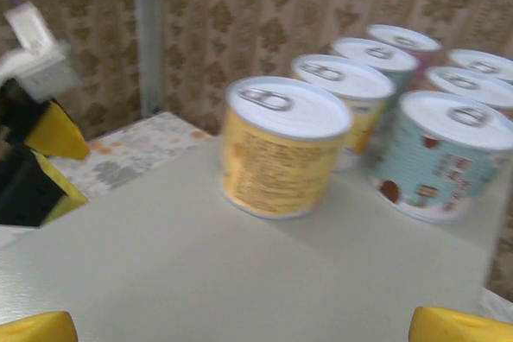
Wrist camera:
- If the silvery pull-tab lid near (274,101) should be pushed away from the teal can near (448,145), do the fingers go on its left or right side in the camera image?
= right
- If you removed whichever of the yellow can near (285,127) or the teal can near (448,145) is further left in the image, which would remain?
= the teal can
